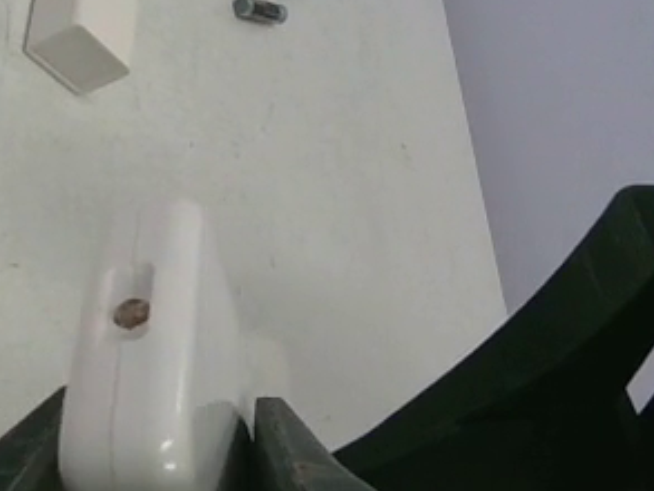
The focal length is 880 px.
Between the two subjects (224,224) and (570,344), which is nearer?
(570,344)

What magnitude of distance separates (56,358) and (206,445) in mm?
165

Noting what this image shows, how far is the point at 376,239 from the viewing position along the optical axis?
537 mm

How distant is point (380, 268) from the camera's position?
1.751 ft

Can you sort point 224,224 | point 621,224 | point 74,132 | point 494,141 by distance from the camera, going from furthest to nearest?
point 494,141 > point 224,224 > point 74,132 > point 621,224

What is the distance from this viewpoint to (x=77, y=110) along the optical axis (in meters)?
0.303

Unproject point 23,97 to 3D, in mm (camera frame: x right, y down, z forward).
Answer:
(-99, -49, 279)

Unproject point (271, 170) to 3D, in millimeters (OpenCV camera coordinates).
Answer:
(-28, -36, 432)

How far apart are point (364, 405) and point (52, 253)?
9.35 inches

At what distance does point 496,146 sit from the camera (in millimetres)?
819

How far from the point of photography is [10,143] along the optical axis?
0.268 metres

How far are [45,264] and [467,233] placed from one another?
1.613 ft

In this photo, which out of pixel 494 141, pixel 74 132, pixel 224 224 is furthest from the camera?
pixel 494 141

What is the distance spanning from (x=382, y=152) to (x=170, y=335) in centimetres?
48.1

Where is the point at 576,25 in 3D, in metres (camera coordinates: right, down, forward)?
(0.211, -0.187, 0.803)

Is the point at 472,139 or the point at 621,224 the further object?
the point at 472,139

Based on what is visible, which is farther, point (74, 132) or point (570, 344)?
point (74, 132)

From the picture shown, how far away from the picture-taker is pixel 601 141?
78.3 cm

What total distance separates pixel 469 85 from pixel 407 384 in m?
0.390

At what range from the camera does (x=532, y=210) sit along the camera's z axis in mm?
800

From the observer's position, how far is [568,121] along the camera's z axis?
79.6 centimetres

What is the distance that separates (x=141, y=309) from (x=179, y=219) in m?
0.018

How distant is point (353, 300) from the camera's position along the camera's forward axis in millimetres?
485
